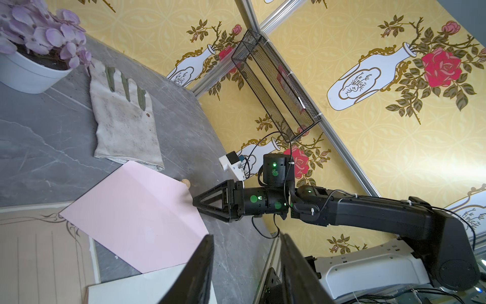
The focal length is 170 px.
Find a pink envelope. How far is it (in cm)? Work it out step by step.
Location: (137, 212)
Edge pixels: (113, 252), (167, 176)
Size in the image = sqrt((167 - 113)**2 + (252 - 176)**2) = 93 px
True size ~ 16.1 cm
Distance = focal length * true size / size in the image = 170 * 16.1 / 93 = 29.4 cm
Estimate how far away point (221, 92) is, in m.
0.850
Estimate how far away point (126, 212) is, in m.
0.266
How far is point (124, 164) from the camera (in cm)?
30.6
